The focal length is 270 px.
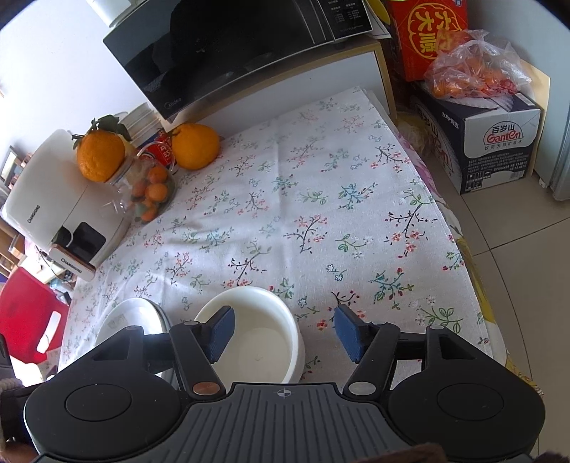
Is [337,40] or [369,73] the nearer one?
[337,40]

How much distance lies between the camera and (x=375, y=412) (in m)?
0.047

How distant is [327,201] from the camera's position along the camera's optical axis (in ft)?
1.078

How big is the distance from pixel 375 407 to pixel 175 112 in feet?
1.845

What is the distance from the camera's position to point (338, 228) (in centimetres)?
29.9

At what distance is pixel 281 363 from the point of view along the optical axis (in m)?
0.222

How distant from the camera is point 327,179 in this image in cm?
35.0

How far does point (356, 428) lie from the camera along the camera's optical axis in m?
0.043

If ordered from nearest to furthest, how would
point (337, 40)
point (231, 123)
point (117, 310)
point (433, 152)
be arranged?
point (117, 310)
point (337, 40)
point (231, 123)
point (433, 152)

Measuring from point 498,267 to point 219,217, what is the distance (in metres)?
0.585

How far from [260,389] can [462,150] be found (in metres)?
0.622

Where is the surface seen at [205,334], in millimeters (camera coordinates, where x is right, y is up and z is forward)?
(-31, -34, 95)

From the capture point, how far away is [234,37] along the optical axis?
353 mm

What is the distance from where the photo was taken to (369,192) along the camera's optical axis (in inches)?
12.07

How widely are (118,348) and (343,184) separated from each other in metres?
0.315

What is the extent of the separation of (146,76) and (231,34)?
180 millimetres

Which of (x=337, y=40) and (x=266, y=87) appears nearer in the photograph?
(x=337, y=40)

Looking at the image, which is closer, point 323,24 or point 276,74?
point 323,24

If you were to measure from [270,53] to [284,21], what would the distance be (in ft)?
0.226

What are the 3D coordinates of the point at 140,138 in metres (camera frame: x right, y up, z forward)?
(-0.303, 0.228, 0.466)

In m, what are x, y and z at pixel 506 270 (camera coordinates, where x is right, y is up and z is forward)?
(0.489, -0.053, 0.437)

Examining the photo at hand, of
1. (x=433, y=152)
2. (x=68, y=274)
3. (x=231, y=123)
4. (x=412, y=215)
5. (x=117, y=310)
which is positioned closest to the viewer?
(x=412, y=215)

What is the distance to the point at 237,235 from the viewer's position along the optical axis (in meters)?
0.361
